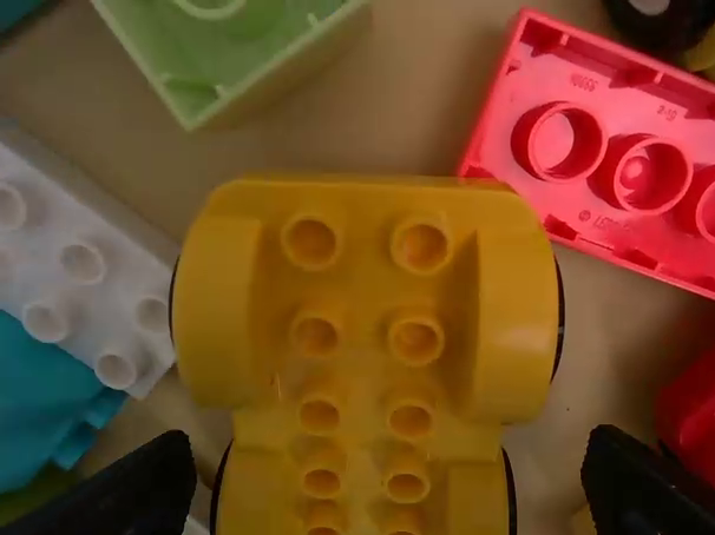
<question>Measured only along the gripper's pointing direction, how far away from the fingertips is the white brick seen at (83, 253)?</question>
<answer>Roughly 0.013 m.</answer>
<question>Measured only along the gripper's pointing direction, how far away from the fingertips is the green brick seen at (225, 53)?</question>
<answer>Roughly 0.012 m.</answer>
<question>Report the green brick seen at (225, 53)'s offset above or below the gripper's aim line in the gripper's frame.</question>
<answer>0.074 m up.</answer>
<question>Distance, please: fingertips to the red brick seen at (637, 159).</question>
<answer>Roughly 0.074 m.</answer>
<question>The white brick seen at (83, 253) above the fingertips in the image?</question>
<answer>Yes.</answer>
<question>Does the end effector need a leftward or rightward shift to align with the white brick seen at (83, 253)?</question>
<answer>Left.</answer>
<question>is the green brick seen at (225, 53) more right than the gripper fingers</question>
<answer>No.</answer>
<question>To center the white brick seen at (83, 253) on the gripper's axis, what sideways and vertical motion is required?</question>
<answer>0.060 m left; 0.039 m up.</answer>
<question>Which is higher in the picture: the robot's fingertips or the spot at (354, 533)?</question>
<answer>The robot's fingertips.</answer>
